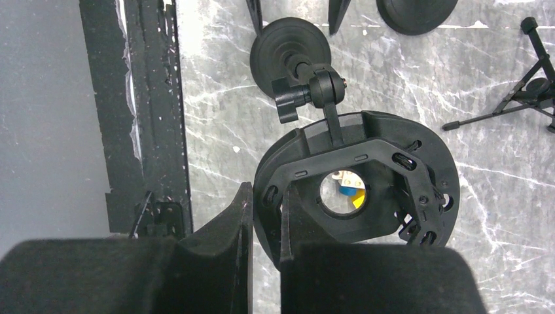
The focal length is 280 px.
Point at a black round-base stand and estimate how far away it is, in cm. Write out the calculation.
Position in the image: (290, 45)
Opposite edges: (252, 74), (319, 30)
Apparent size = √((319 − 252)² + (74 − 30)²) = 80 px
True size ≈ 10.7 cm
Depth = focal length × true size ÷ apparent size = 280 × 10.7 ÷ 80 = 37.5 cm
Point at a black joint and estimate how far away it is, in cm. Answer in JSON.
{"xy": [529, 25], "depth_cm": 38.2}
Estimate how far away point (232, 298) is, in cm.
6.2
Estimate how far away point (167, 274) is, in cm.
3.7
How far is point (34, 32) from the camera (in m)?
0.368
